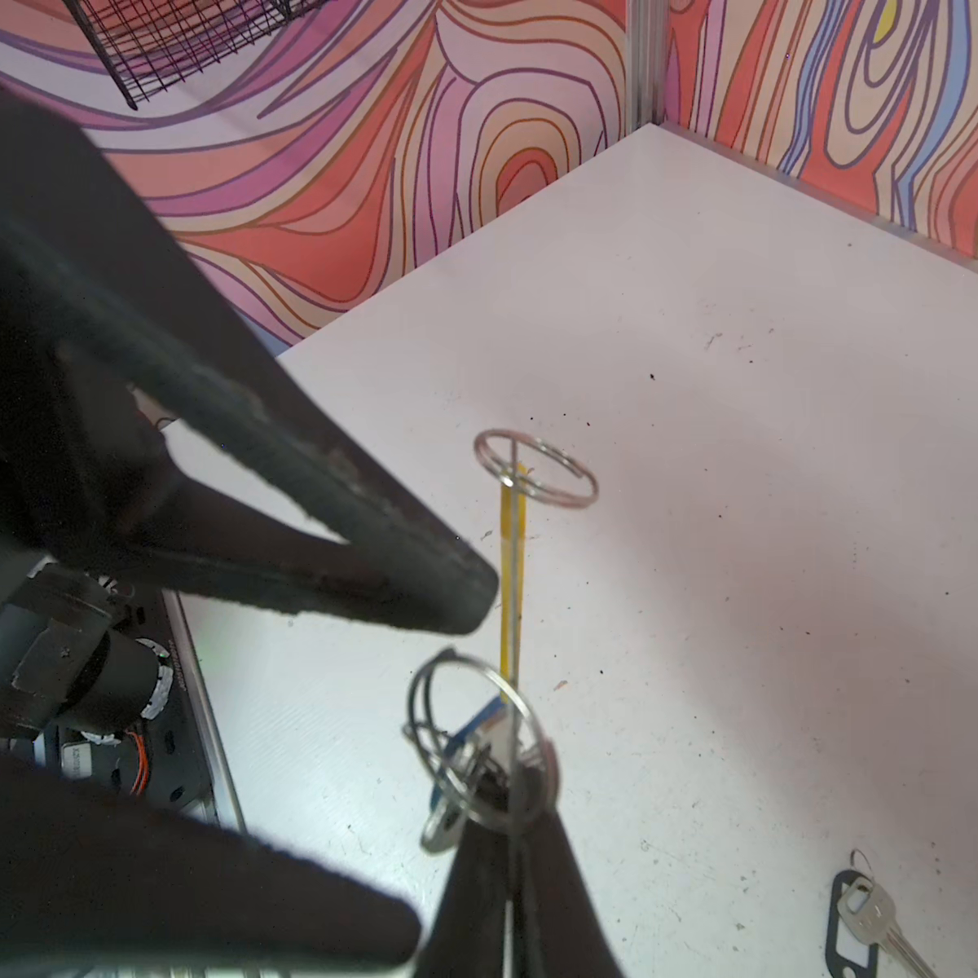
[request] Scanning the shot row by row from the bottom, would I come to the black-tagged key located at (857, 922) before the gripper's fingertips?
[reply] Yes.
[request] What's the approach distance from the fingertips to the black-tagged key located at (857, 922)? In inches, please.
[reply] Roughly 3.5 in.
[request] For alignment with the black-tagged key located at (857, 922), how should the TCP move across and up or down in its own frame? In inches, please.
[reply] Shift 7.2 in to the right and 8.7 in down.
